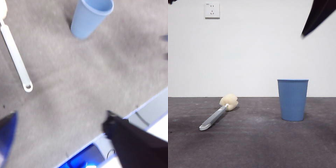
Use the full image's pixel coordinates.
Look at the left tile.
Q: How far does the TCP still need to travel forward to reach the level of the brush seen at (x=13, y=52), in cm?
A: 24.2 centimetres.
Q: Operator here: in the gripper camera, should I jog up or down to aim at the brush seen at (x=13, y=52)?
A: Up.
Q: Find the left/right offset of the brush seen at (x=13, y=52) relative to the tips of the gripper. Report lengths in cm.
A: Left by 10.7 centimetres.
